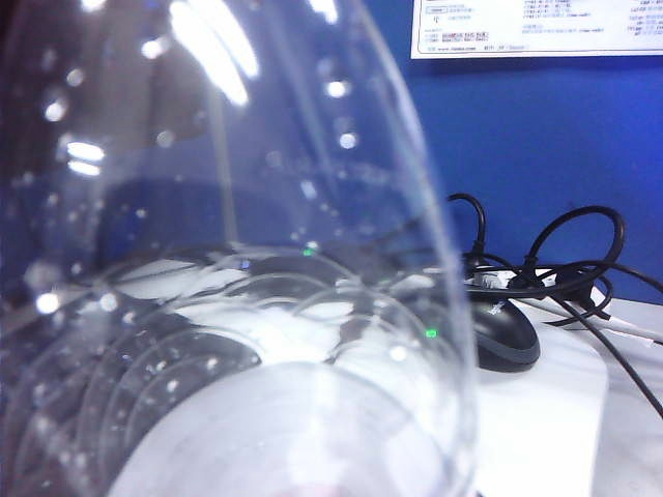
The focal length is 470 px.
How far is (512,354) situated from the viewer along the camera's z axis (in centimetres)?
27.4

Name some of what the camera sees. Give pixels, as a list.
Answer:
- printed sheet (539, 25)

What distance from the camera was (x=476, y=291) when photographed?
0.978ft

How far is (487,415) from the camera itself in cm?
25.3

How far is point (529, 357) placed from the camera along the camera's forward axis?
27.4 centimetres

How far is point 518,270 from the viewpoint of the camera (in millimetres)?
373

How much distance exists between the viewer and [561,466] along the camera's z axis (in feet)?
0.72
